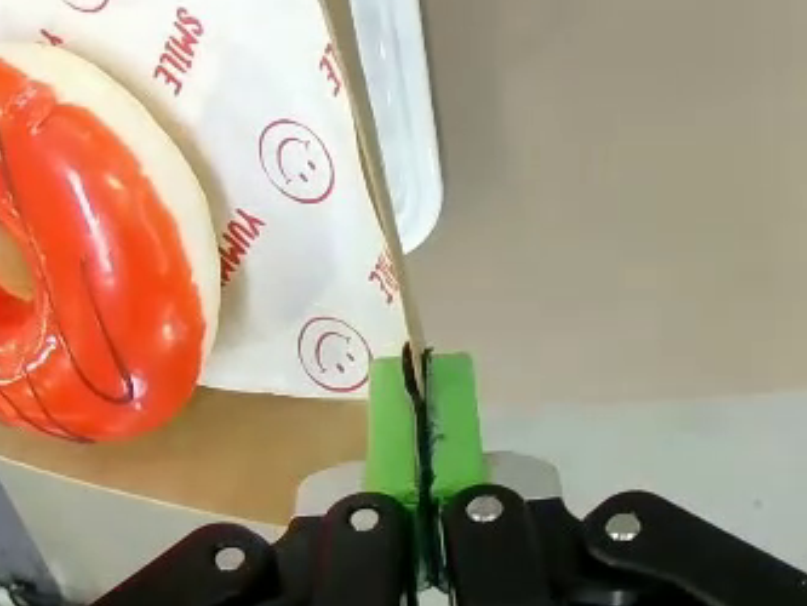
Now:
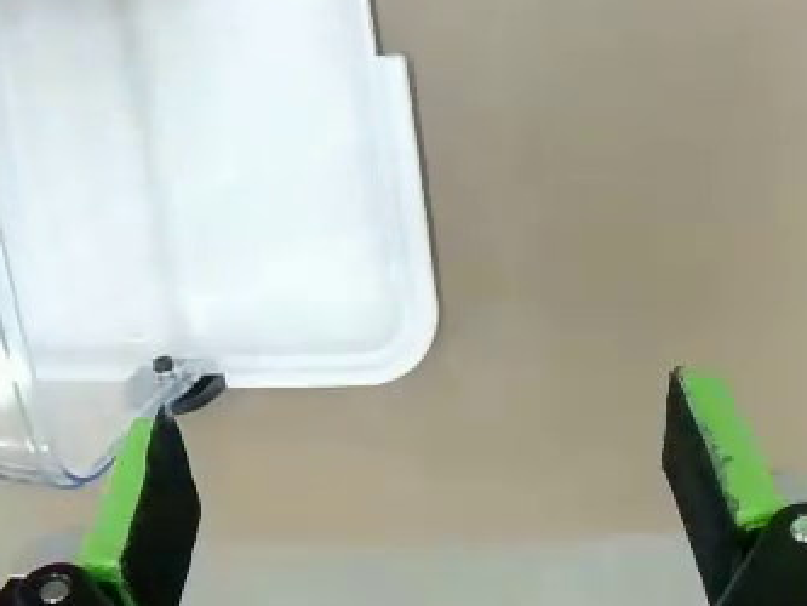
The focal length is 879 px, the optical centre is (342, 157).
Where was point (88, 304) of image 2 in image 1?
hidden
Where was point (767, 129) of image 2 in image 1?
[790, 12]
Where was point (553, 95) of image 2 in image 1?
out of view
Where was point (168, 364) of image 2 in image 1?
hidden
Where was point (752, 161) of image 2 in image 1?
[773, 44]
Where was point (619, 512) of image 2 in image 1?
[620, 382]
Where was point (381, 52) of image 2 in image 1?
out of view
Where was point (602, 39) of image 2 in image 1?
out of view
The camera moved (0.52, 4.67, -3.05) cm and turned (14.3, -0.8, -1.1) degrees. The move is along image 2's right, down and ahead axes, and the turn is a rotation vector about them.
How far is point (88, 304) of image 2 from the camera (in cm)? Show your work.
Match in image 1: hidden, so can't triangulate
Depth ≈ 52.4 cm
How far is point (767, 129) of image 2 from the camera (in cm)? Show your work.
Match in image 1: (790, 12)
Lens distortion: too large to triangulate
Depth ≈ 42.8 cm
